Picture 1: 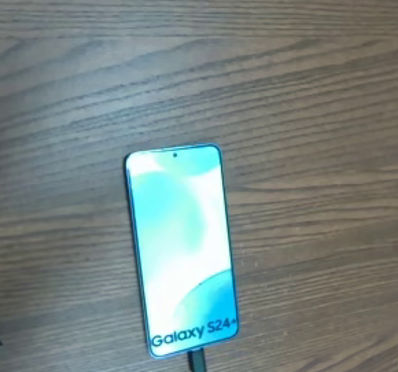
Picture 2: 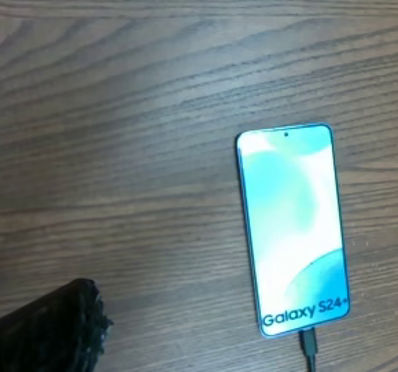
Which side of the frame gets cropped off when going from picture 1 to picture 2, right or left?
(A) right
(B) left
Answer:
(A)
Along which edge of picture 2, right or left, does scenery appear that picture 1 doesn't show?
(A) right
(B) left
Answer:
(B)
